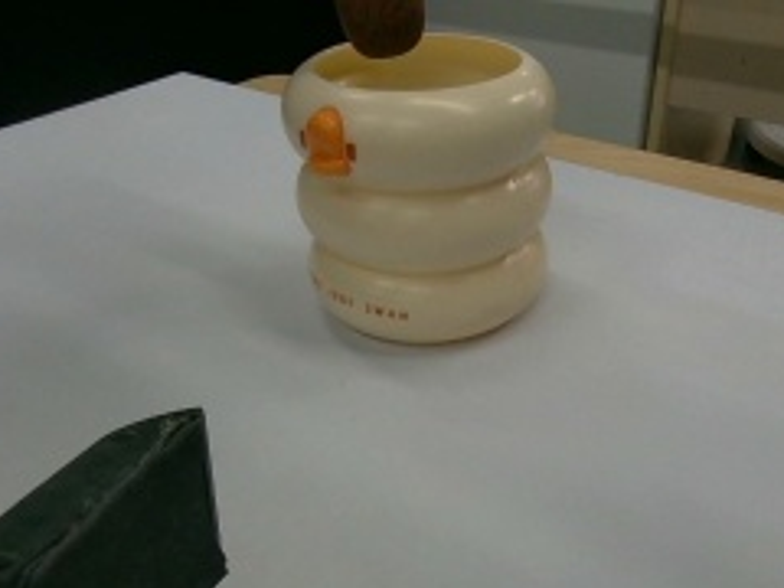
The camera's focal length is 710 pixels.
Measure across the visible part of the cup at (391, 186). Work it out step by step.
Actual span ≈ 9.6 cm
Edge pixels: (298, 186), (550, 186)
Apparent span = 550 − 298 = 252 px
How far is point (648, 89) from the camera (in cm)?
141.3
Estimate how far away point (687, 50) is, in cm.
135.4
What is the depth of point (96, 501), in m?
0.070
